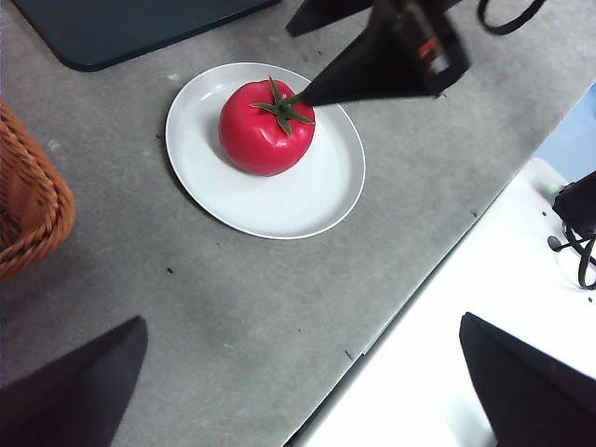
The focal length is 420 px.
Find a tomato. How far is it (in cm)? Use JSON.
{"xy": [265, 126], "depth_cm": 33.6}
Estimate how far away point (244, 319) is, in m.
0.333
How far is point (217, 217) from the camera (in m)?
0.347
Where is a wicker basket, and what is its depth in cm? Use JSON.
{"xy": [35, 197], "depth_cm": 26.4}
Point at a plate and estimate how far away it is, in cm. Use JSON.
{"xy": [296, 204], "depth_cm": 38.8}
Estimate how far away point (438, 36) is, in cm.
21.0
